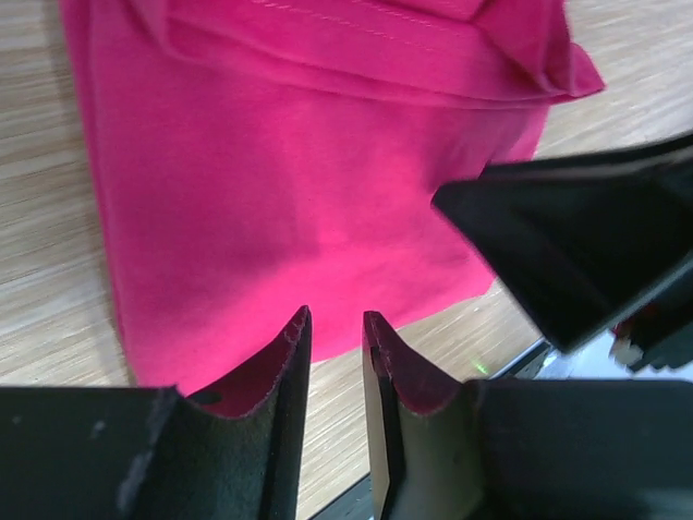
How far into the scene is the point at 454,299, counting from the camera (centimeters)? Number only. 25.4
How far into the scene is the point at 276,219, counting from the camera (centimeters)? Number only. 15.0
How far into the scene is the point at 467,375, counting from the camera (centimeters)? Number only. 43.4
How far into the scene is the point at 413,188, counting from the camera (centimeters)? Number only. 18.2
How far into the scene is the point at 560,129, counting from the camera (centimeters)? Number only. 27.7
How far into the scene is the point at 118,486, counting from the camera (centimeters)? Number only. 2.9
